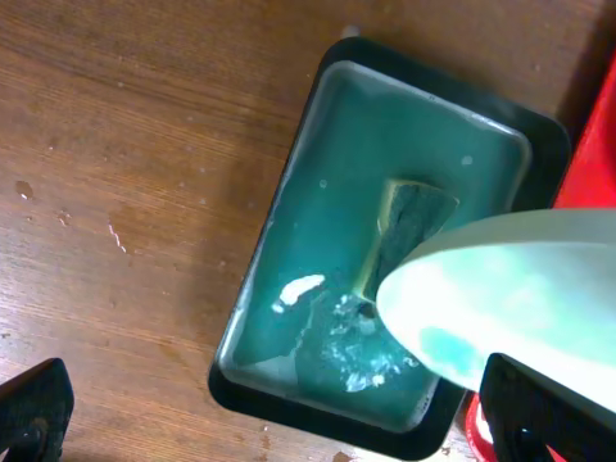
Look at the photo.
Prompt: How far must the end effector move forward until its tips are level with the red tray at [596, 186] in m?
Response: The red tray at [596, 186] is 0.247 m ahead.

Prompt: In which direction and by how much should the end effector translate sideways to align with the red tray at [596, 186] in m?
Response: 0.257 m to the right.

